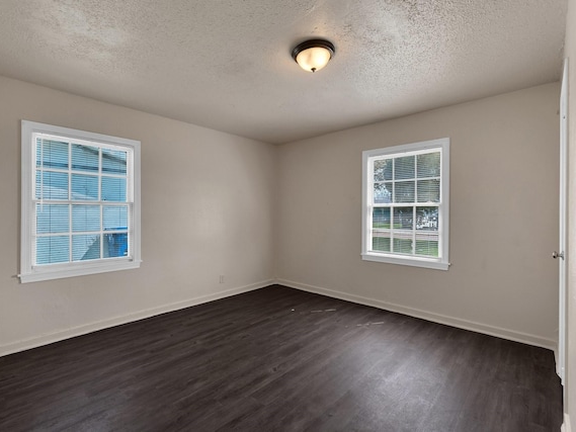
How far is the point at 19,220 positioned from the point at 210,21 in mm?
2601

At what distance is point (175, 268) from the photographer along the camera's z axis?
4051mm

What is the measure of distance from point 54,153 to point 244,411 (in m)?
3.14

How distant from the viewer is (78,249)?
3233 millimetres

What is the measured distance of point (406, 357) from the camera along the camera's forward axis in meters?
2.76

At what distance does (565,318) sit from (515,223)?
131 cm

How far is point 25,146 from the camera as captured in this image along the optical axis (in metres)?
2.81

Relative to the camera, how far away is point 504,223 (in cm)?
324

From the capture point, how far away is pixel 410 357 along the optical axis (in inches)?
109

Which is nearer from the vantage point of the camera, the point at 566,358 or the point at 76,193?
the point at 566,358

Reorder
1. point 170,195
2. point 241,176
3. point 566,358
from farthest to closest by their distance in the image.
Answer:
point 241,176
point 170,195
point 566,358

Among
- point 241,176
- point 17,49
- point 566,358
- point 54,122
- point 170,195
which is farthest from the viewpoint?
point 241,176

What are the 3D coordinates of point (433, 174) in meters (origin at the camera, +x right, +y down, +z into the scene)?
(1.81, -0.52, 3.76)

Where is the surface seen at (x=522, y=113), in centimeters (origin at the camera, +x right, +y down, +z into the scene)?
(240, -105, 312)

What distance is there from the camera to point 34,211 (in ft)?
9.54

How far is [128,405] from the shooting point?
201 centimetres

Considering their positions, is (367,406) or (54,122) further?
(54,122)

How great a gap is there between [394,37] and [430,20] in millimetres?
260

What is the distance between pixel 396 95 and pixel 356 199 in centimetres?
159

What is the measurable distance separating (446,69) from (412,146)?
1.23 meters

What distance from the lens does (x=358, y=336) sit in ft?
10.6

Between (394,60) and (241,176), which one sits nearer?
(394,60)

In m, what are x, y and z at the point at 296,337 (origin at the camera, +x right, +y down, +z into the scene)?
(0.08, 1.30, 3.18)
